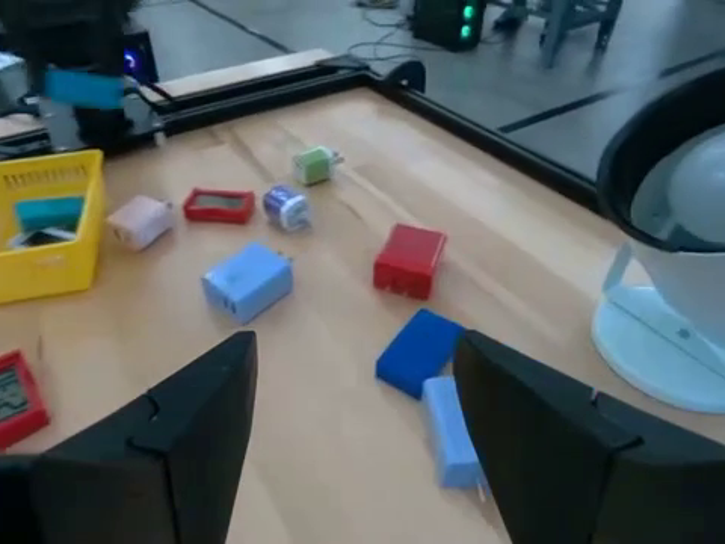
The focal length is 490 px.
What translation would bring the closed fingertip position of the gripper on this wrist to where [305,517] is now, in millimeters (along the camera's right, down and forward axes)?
(-30, 113, 150)

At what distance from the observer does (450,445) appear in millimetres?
267

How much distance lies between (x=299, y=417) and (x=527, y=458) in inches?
9.54

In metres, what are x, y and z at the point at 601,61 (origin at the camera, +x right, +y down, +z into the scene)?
(1.517, -1.345, 3.261)

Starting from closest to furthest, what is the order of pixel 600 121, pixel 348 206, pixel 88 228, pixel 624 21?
pixel 88 228, pixel 348 206, pixel 600 121, pixel 624 21

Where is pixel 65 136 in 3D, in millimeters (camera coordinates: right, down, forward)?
(-344, -157, 534)

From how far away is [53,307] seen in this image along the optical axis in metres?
0.366

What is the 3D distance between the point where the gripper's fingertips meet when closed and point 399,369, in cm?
21.4

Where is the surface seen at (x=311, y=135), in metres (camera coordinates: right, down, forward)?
(-0.063, -0.168, 0.598)

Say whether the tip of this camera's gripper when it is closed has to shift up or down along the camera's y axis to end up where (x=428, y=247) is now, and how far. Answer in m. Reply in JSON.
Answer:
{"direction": "up", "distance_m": 0.038}

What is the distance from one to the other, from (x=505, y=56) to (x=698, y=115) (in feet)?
11.237

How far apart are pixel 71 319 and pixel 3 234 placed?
0.136 meters

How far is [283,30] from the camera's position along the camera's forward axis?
12.151 ft

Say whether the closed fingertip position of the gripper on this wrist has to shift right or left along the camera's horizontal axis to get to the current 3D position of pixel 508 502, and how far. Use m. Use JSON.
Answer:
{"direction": "right", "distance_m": 0.025}

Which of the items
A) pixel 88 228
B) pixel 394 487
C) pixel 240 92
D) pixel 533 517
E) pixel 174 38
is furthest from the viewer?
pixel 174 38

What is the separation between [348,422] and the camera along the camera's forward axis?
0.305 meters

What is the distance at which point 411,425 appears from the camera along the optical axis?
0.305 meters

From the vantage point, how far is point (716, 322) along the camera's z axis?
289 millimetres

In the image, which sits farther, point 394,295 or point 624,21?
point 624,21

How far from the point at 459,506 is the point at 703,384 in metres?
0.177

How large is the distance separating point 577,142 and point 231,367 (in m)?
2.642

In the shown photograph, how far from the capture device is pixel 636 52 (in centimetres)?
340.3

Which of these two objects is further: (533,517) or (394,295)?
(394,295)

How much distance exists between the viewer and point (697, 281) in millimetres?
251

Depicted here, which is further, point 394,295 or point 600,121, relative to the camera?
point 600,121

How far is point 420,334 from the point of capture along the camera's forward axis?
0.340 metres

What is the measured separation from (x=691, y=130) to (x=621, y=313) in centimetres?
13.7
